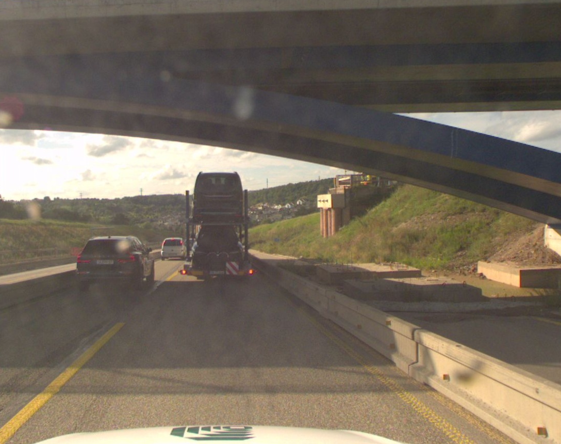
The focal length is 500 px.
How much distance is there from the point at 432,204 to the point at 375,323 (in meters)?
28.2

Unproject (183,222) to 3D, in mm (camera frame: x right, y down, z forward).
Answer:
(-3532, 9, 17289)

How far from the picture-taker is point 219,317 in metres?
9.44

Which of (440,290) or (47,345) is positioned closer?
(47,345)

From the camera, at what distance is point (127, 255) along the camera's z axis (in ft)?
43.2

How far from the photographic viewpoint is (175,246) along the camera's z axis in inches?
1332

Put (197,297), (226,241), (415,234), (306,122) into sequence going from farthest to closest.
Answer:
(415,234) > (226,241) > (306,122) > (197,297)

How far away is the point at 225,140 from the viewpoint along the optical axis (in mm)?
19302

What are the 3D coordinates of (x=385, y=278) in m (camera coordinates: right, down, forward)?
(3.82, 2.16, 20.02)

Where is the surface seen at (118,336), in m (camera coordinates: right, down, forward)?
(-2.57, 1.77, 7.48)

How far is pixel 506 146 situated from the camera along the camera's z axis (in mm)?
15407

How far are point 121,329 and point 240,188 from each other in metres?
9.93

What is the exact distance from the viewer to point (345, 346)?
7.05 m

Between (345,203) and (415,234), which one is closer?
(415,234)

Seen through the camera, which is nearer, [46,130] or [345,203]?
[46,130]

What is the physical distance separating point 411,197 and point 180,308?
31.7 metres

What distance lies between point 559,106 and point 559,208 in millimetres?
4690

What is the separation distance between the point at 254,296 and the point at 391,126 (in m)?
6.25

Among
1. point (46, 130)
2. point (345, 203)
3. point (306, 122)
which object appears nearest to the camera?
point (306, 122)

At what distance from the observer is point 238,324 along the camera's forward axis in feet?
28.5

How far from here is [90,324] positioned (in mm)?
8379

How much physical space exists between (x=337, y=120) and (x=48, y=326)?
9.77m

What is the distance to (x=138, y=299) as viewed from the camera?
39.6 ft
